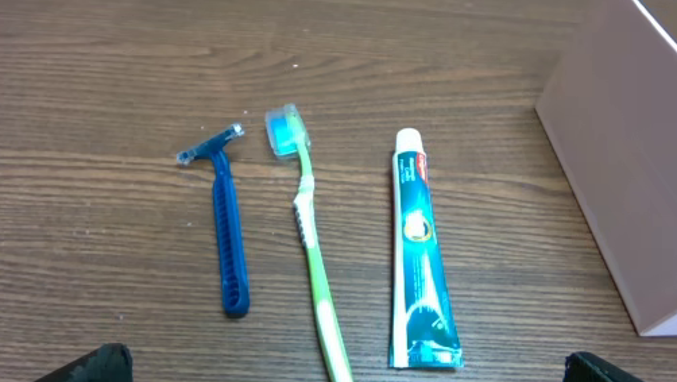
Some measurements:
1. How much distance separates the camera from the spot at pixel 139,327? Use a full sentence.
Seen from the camera, the spot at pixel 139,327 lies at a depth of 206 millimetres.
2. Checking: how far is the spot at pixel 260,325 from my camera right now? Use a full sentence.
Relative to the camera, the spot at pixel 260,325 sits at a depth of 210 millimetres.
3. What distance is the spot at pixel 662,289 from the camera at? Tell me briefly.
The spot at pixel 662,289 sits 201 millimetres from the camera.
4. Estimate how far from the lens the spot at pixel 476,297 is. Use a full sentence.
The camera is separated from the spot at pixel 476,297 by 226 millimetres.
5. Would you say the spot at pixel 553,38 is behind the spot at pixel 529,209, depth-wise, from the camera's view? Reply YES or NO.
YES
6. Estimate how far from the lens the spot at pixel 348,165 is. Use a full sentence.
From the viewpoint of this photo, the spot at pixel 348,165 is 282 millimetres away.
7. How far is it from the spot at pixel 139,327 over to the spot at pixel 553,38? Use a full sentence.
The 3D distance between the spot at pixel 139,327 and the spot at pixel 553,38 comes to 412 millimetres.
